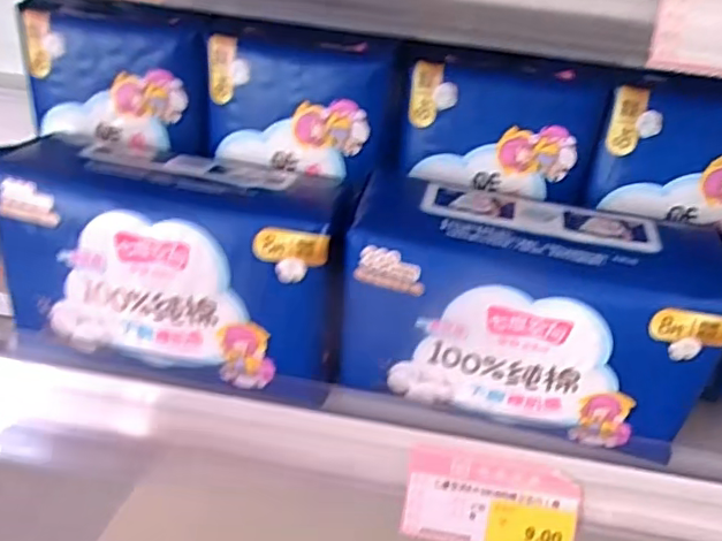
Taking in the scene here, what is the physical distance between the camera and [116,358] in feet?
0.90

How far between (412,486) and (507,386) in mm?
59

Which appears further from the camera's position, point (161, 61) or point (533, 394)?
point (161, 61)

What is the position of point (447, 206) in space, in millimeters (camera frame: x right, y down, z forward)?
(33, -24, 246)

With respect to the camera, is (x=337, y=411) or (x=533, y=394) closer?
(x=533, y=394)

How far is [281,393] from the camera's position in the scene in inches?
10.56

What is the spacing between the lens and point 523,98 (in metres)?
0.26

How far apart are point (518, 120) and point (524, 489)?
0.494 feet

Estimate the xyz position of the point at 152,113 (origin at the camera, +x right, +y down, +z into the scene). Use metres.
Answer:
(-0.093, -0.070, 0.291)

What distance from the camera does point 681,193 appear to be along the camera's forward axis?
0.863 feet

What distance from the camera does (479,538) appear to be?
0.26 metres

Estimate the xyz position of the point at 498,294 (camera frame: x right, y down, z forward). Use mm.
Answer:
(48, 8, 224)

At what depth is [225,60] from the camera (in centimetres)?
27.6

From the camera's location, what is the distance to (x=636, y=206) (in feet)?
0.89

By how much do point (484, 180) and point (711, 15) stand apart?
114 mm

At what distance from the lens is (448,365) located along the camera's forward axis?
9.65 inches

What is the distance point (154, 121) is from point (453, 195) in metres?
0.14

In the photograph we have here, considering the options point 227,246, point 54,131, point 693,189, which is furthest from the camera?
point 54,131

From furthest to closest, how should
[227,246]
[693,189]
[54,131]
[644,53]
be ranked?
[54,131] → [693,189] → [227,246] → [644,53]

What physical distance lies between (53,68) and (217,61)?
3.00 inches

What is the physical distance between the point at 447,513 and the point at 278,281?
11.8 centimetres

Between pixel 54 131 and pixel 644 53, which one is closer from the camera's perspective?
pixel 644 53

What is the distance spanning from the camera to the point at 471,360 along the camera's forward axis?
9.51 inches
